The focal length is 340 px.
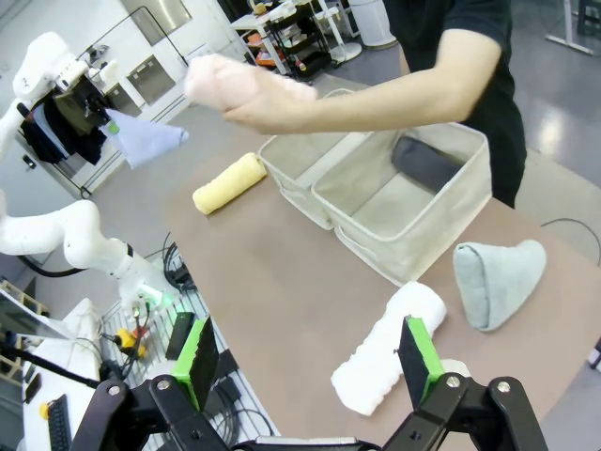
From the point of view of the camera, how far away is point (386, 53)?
291.1cm

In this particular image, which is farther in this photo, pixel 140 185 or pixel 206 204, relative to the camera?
pixel 140 185

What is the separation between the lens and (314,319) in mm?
630

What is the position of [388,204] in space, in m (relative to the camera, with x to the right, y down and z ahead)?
(0.186, -0.063, 0.709)

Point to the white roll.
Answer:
(391, 348)

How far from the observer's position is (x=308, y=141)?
33.47 inches

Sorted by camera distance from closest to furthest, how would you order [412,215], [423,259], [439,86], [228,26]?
[439,86], [423,259], [412,215], [228,26]

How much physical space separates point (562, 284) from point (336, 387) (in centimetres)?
41.7

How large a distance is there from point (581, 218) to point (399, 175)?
1.286 meters

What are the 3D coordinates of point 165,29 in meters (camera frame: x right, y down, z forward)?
(-1.605, -2.428, 3.322)

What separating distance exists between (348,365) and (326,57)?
3218mm

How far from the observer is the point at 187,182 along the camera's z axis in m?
1.126

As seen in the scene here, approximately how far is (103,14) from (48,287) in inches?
126.89

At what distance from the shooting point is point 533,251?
45.9cm

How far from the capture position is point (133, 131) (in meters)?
0.767

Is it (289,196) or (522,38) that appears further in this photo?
(522,38)

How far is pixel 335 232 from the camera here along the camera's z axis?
0.713m

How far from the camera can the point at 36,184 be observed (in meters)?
3.209
